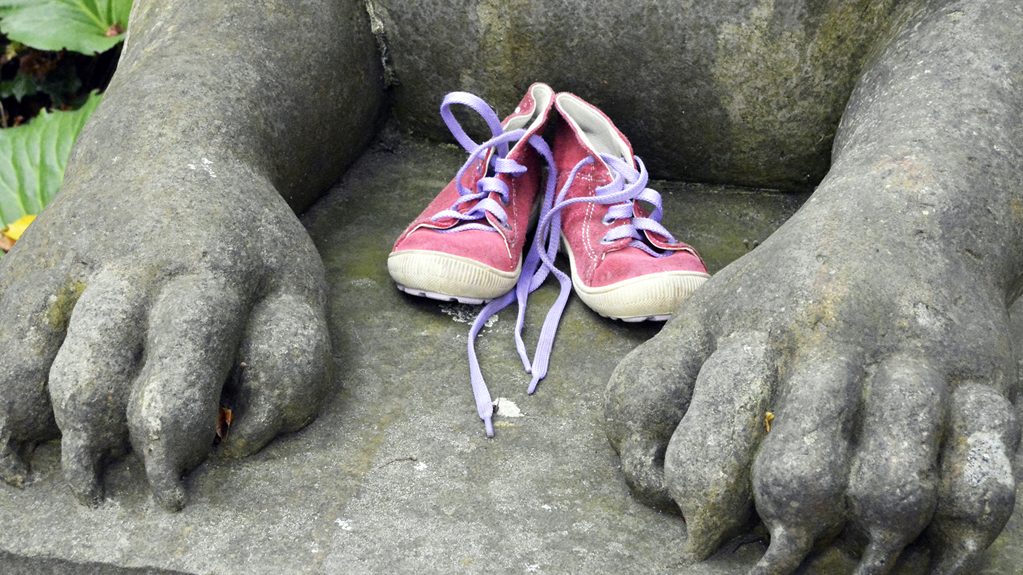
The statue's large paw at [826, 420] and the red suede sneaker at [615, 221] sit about 0.286 m from each other.
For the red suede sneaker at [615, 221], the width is 0.063 m.
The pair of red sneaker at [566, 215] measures 0.174 m across.
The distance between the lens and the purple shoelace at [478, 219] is 1.162 m.
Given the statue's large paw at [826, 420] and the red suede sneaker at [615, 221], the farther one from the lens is the red suede sneaker.
